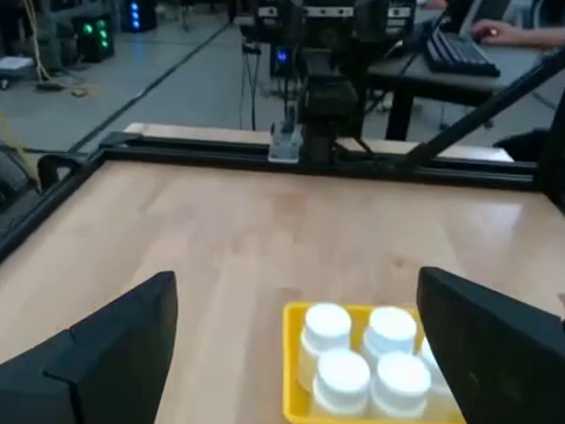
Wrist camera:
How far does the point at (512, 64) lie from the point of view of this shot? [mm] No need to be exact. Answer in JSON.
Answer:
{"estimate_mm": 1143}
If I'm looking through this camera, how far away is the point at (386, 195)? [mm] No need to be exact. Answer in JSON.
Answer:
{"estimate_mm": 685}
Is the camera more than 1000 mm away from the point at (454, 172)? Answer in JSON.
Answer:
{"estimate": false}
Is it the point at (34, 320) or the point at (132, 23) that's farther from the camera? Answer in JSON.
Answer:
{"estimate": "point at (132, 23)"}
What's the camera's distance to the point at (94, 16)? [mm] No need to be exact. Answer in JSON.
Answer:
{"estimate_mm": 4072}
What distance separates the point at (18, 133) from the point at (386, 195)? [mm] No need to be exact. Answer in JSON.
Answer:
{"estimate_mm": 2702}
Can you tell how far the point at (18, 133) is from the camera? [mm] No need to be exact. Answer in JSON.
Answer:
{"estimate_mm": 2629}
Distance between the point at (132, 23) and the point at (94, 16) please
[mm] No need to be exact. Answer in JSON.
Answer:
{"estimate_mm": 724}
